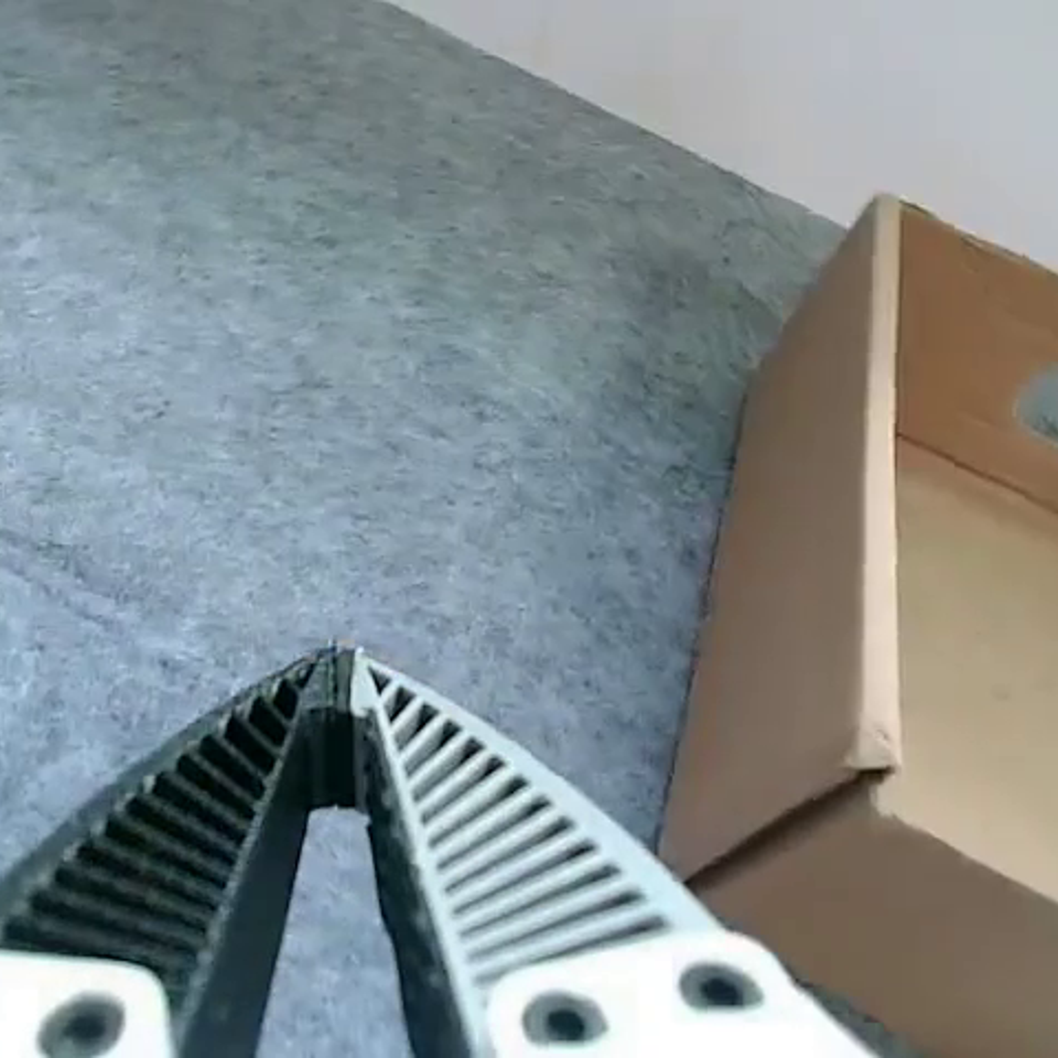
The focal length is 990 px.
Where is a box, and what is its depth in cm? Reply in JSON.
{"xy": [882, 810], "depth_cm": 14.7}
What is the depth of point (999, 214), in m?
0.37
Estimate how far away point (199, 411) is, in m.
0.24
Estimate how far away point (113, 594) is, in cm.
20.6
